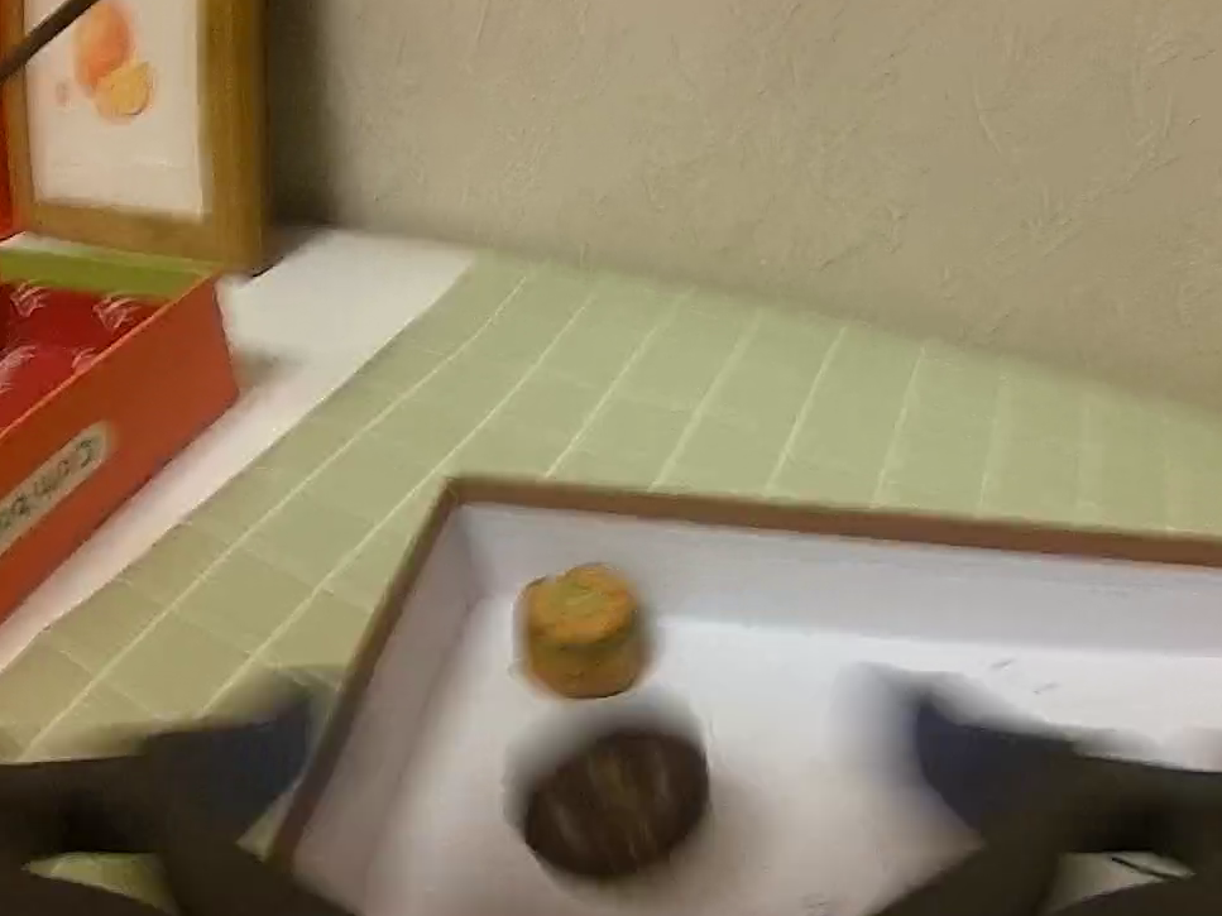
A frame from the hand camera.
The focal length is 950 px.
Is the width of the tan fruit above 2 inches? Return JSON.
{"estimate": false}

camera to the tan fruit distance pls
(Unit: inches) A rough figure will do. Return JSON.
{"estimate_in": 10}

